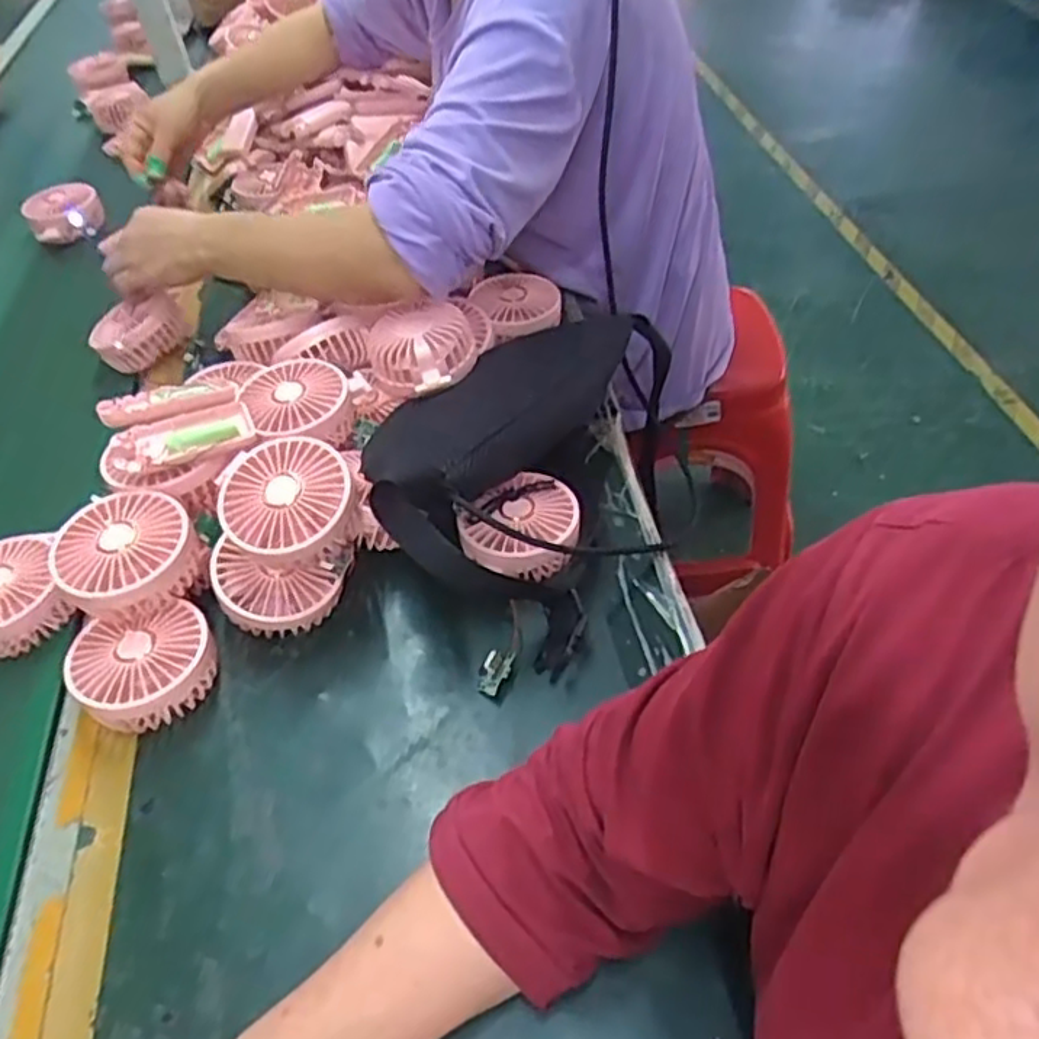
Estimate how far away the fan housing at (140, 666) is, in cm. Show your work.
Opposite edges: (63, 666), (217, 666)
Physical span ≈ 10.1 cm
Span in pixels = 217 − 63 = 154 px
Focal length ≈ 830 px
Distance = focal length × physical span / span in pixels = 830 × 10.1 / 154 = 54.4 cm
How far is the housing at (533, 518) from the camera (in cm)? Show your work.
Opposite edges: (457, 527), (580, 527)
Physical span ≈ 9.1 cm
Span in pixels = 580 − 457 = 123 px
Distance = focal length × physical span / span in pixels = 830 × 9.1 / 123 = 61.4 cm
